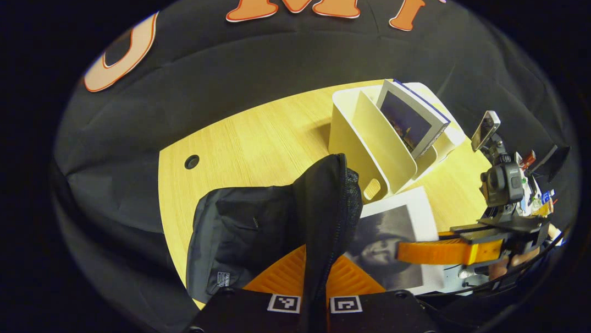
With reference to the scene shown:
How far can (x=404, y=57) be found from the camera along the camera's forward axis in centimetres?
48.3

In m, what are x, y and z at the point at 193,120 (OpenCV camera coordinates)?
(-0.309, -0.162, 0.453)

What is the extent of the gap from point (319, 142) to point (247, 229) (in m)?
0.305

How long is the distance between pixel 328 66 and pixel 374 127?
11.71 inches

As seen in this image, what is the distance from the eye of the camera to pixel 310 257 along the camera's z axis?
0.338 ft

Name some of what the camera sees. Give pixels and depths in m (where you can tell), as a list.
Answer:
- wooden table [248,143]: 0.467 m
- black schoolbag [248,238]: 0.282 m
- bookshelf [369,143]

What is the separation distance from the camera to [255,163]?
1.427 ft

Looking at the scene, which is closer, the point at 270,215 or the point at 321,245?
the point at 321,245

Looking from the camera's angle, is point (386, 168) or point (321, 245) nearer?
point (321, 245)

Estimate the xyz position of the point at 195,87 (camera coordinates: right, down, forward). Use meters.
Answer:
(-0.261, -0.234, 0.361)

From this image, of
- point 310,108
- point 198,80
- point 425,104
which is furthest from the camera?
point 310,108

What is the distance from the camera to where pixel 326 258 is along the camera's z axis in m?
0.095

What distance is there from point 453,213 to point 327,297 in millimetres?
525

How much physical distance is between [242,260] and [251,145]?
0.322m

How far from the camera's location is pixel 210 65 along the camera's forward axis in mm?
323

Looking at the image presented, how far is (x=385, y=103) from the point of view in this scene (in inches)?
13.09

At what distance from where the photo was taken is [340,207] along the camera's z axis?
11.1cm

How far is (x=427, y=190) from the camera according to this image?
38.5 centimetres
